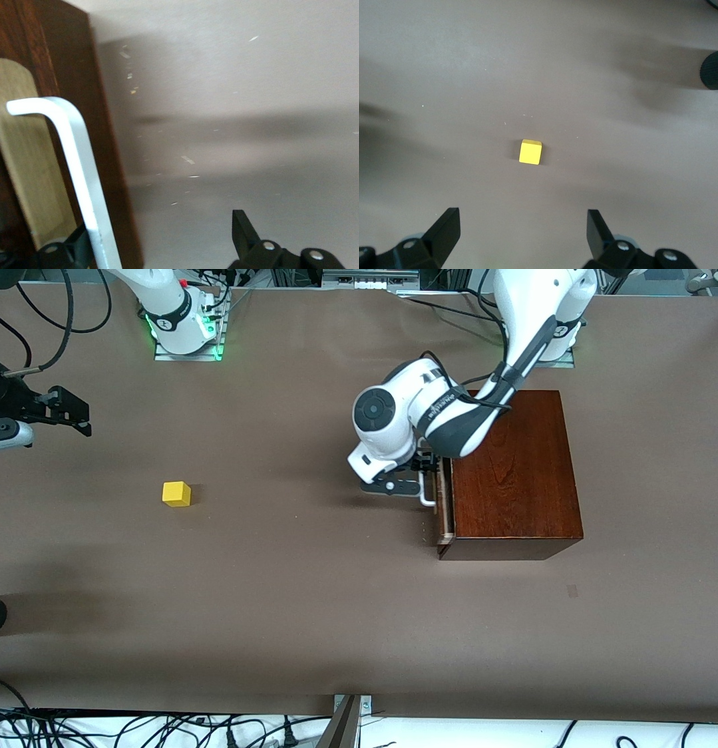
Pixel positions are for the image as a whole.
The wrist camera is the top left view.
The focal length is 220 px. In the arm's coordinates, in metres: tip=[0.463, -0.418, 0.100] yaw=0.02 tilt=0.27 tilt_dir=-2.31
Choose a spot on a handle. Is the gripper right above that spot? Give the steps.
Handle: at (78, 168)
Where the gripper would land: (189, 163)
Offset right in the picture ~ -0.038 m
Offset up in the picture ~ 0.057 m (as if seen from straight overhead; perspective puts the point's pixel below the landing spot)
Picture right, in the arm's axes = (cos(yaw), sin(yaw)) = (cos(0.02), sin(0.02)) = (1.000, 0.020)
Picture up, in the arm's axes = (-sin(yaw), cos(yaw)) = (-0.020, 1.000)
Move = offset right * picture right + offset up * picture up = -0.038 * (1.000, 0.020) + 0.057 * (-0.020, 1.000) = (-0.039, 0.056) m
New position = tip + move = (0.463, -0.418) + (-0.039, 0.056) = (0.424, -0.362) m
Distance to move = sqrt((-0.039)**2 + 0.056**2) = 0.068 m
Lined up (within 0.02 m)? 0.068 >= 0.02, so no
